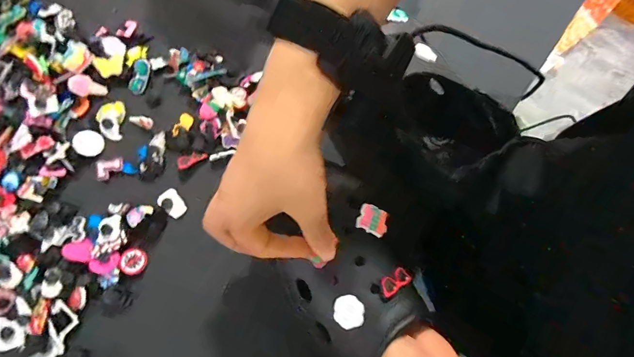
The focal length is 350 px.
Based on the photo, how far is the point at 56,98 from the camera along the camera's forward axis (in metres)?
0.389

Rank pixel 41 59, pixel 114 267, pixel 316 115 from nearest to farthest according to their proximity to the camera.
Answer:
pixel 316 115 < pixel 114 267 < pixel 41 59

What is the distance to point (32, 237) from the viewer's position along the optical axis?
0.364 metres

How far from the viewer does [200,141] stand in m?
0.385

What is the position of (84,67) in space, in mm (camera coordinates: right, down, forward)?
(-250, -119, 392)

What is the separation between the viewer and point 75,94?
1.282 ft

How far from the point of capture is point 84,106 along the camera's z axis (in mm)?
400

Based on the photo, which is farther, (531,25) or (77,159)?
(531,25)

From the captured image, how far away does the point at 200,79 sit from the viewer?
0.394 m

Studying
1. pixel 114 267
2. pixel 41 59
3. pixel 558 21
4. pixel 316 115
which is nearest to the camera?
pixel 316 115

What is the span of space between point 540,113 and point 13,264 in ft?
4.797

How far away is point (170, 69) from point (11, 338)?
1.005ft

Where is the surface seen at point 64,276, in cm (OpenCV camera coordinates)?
(-24.2, 9.5, 34.9)

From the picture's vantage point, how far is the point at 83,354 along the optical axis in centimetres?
33.9

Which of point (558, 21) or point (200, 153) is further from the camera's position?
point (558, 21)

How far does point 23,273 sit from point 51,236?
4.0 centimetres

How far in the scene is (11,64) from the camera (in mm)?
401

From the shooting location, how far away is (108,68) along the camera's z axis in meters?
0.399

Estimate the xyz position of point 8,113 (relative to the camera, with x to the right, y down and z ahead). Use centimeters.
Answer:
(-32.5, -6.9, 38.7)

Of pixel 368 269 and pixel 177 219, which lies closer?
pixel 368 269

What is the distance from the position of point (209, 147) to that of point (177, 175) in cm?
4.4

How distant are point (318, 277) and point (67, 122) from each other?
33.0cm

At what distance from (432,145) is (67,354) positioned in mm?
398
